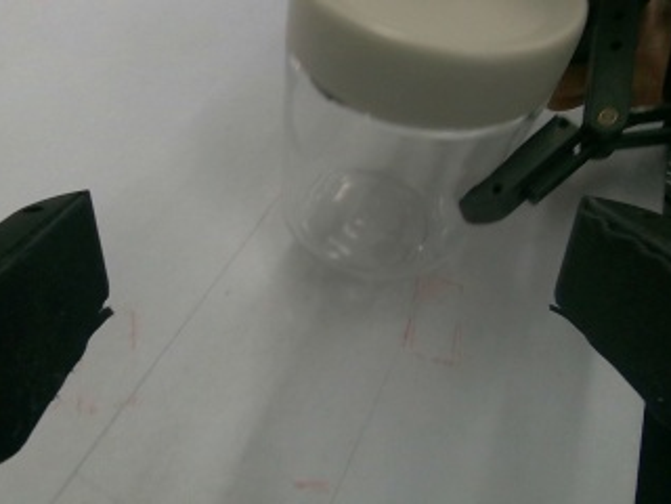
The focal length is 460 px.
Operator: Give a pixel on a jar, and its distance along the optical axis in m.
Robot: (374, 198), 0.262 metres
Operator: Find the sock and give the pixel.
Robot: This photo doesn't show any sock.
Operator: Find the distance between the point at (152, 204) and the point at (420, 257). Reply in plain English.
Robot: The Euclidean distance from the point at (152, 204) to the point at (420, 257) measures 0.147 metres.
